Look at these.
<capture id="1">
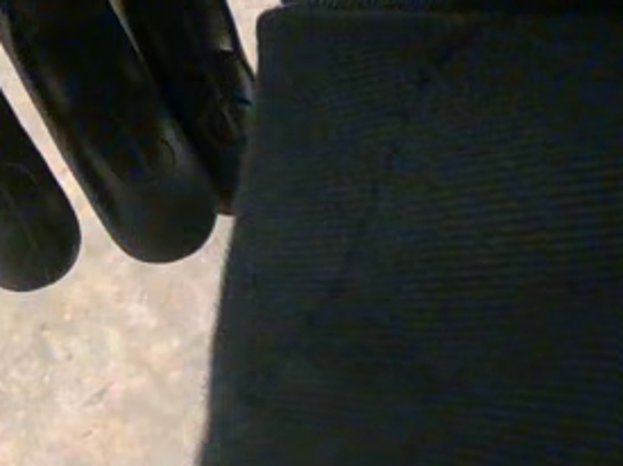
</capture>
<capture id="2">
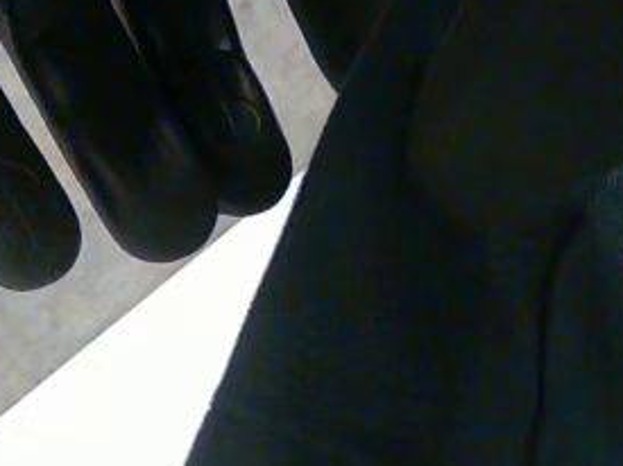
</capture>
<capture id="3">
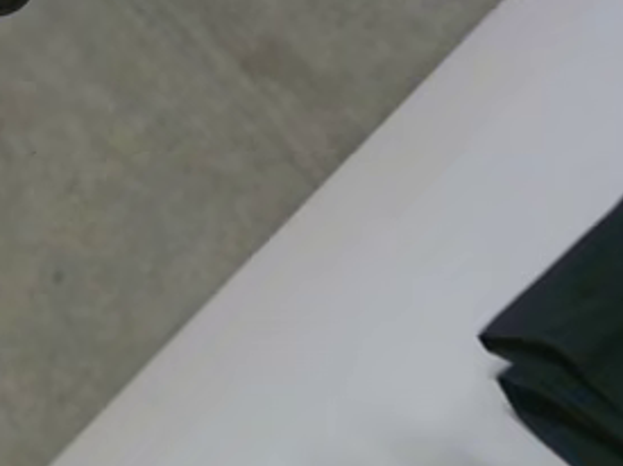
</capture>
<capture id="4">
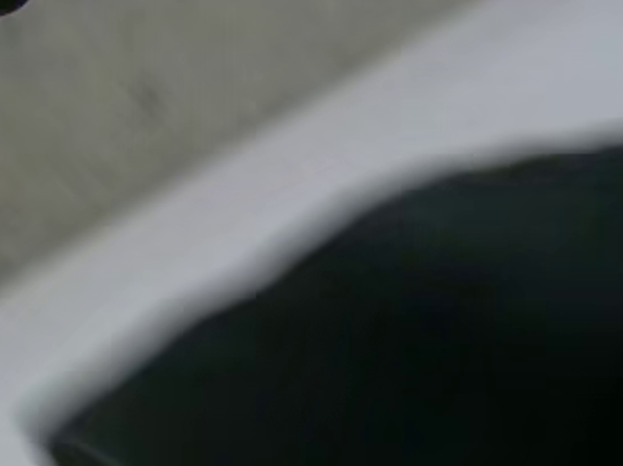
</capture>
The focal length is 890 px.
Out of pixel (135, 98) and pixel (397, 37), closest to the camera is pixel (135, 98).
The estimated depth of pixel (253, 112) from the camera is 767 millimetres.
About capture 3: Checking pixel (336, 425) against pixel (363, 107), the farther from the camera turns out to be pixel (363, 107).
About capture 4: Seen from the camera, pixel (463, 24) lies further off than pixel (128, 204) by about 149 millimetres.
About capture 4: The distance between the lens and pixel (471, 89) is 694 millimetres.
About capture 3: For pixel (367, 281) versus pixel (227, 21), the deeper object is pixel (227, 21).
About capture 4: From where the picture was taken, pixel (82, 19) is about 675 millimetres away.
